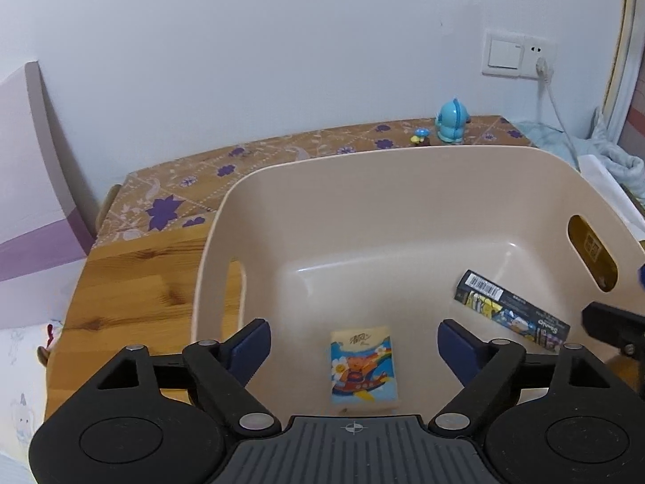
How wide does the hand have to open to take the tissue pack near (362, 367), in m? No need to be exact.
Something like 0.05 meters.
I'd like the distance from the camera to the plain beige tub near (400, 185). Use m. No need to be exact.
0.28 meters from the camera.
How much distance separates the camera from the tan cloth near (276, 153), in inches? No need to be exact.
20 inches from the camera.
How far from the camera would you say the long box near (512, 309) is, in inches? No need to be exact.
10 inches from the camera.
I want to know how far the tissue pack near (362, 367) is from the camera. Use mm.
Maybe 232 millimeters.
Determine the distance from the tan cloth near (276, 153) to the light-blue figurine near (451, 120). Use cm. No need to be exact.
About 28 centimeters, straight-line.
